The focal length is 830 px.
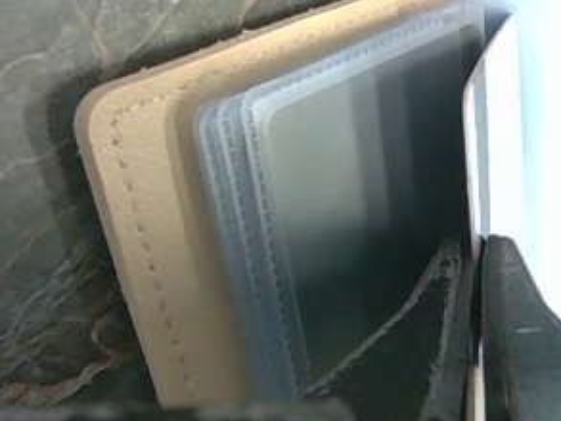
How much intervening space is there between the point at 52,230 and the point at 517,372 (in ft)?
0.19

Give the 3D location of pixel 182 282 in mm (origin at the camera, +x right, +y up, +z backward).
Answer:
(-12, -10, -120)

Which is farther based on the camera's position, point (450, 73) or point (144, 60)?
point (450, 73)

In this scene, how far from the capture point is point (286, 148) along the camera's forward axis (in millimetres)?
126

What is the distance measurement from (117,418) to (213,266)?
0.09 meters

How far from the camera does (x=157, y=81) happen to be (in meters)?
0.11

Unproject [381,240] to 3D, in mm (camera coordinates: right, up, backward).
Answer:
(18, -5, -144)

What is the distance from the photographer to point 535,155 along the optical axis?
16.9 centimetres

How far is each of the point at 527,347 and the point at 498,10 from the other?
0.271 feet

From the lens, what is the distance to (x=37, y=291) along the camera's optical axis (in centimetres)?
11.1

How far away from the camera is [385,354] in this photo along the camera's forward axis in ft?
0.31

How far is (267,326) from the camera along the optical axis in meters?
0.13

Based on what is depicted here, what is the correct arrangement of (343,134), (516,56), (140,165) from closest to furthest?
(140,165) → (343,134) → (516,56)

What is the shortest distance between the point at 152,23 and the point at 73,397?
0.05m

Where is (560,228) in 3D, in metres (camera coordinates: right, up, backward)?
(0.062, -0.004, -0.179)

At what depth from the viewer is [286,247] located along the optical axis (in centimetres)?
13.0

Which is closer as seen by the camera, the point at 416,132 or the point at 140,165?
the point at 140,165

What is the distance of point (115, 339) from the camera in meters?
0.12

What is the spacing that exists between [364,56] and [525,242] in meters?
0.07

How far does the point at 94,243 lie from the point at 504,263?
2.25 inches

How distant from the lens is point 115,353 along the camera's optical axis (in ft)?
0.40

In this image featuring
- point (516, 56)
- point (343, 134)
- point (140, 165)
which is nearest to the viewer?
point (140, 165)
